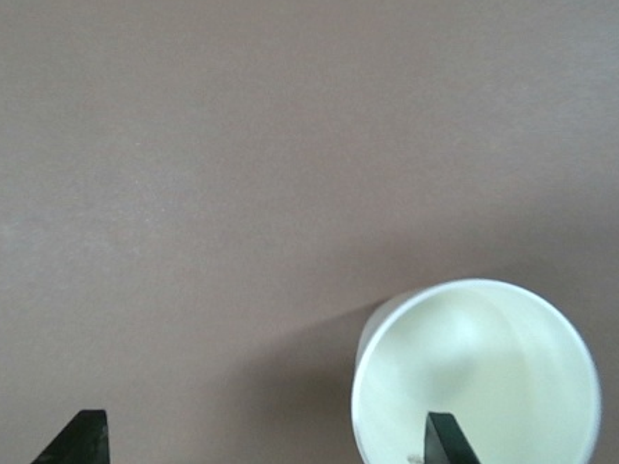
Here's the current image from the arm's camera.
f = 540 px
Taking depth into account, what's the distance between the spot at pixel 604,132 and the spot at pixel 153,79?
roughly 21.4 centimetres

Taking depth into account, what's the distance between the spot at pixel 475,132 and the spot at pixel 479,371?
roughly 10.9 centimetres

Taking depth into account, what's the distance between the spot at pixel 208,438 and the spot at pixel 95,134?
roughly 15.4 centimetres

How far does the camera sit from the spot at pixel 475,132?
roughly 25.4 centimetres

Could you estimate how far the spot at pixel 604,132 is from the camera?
roughly 25.3 centimetres

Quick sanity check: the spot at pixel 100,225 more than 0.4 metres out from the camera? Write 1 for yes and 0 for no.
0

